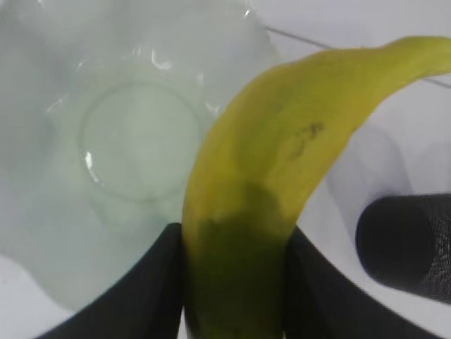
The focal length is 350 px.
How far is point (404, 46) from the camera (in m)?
0.10
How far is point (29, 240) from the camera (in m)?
0.24
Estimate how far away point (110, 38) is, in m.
0.26
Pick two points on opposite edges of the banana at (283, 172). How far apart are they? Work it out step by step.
Real size ~ 8.7 cm
Edge pixels: (194, 315), (363, 48)
Size in the image = sqrt((363 - 194)**2 + (315 - 48)**2) = 316 px
